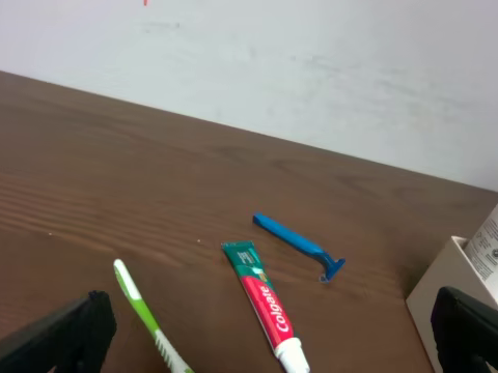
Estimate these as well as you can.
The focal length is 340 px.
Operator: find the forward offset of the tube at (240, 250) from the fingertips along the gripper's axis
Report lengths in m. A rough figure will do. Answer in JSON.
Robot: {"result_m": 0.20}
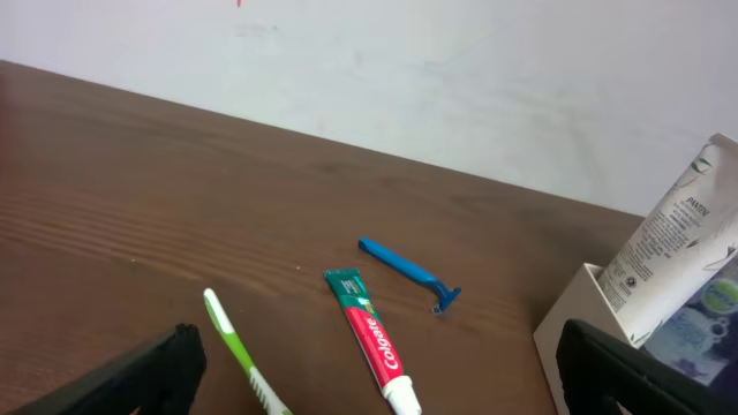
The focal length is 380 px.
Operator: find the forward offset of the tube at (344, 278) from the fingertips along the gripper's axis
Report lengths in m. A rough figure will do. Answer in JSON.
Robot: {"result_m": 0.20}
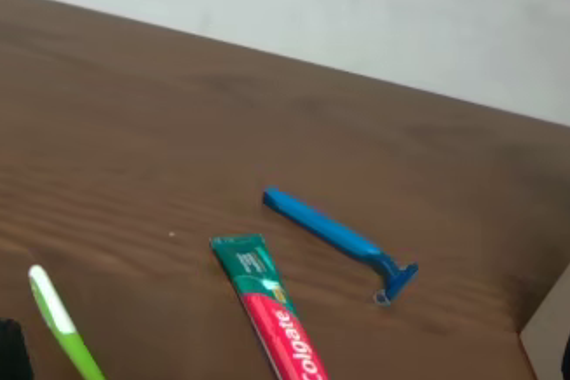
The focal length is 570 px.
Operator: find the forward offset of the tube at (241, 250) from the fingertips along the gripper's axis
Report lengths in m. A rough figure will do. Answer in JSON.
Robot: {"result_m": 0.20}
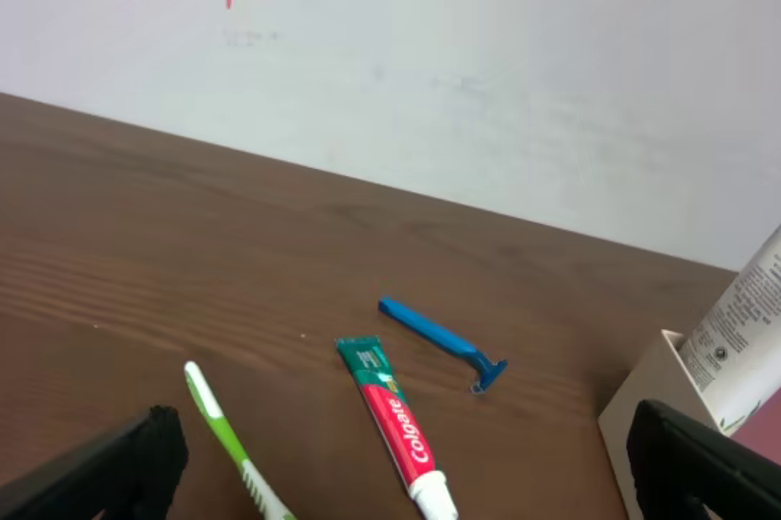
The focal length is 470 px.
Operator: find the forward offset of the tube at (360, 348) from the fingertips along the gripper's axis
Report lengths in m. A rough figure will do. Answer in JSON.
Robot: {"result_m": 0.20}
